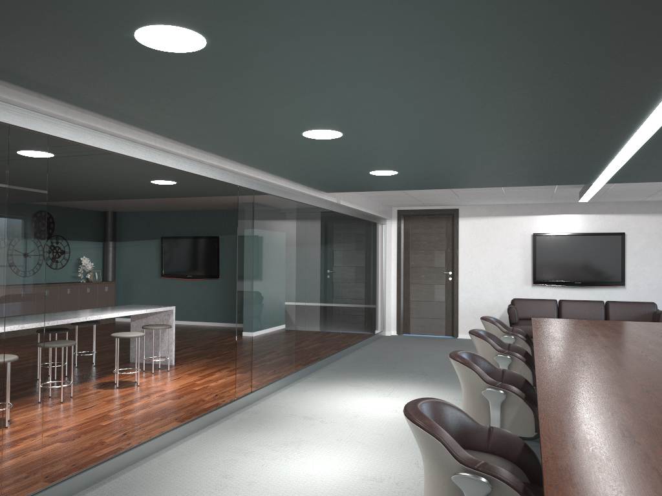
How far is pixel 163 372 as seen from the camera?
20.9 ft

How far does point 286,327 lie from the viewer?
577cm

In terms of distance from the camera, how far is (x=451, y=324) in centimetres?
954

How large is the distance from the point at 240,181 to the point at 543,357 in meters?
2.76

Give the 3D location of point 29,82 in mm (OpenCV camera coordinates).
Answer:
(-1340, -734, 2548)

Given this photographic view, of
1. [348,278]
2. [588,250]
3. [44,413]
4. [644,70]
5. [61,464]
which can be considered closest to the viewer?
[644,70]

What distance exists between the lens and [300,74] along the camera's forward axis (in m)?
2.40

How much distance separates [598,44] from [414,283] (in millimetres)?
7848

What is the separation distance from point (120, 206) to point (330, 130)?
8.15 metres

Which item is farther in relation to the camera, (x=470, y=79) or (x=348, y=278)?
(x=348, y=278)

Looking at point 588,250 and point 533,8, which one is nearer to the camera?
point 533,8

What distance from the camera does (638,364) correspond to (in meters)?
3.10

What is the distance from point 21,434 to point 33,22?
1.93 meters

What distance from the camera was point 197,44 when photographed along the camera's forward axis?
6.72 feet

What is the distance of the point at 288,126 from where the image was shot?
131 inches

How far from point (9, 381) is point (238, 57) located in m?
1.85

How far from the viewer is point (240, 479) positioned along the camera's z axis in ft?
10.7

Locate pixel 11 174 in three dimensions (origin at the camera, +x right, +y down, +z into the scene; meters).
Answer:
(-1.51, -0.35, 2.70)

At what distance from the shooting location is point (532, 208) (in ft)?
29.9

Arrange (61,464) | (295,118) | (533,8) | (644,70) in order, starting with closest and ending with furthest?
1. (533,8)
2. (644,70)
3. (295,118)
4. (61,464)

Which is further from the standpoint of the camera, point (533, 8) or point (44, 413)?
point (44, 413)

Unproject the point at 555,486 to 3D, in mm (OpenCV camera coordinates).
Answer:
(546, 580, 1393)

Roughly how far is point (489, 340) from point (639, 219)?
19.6 feet
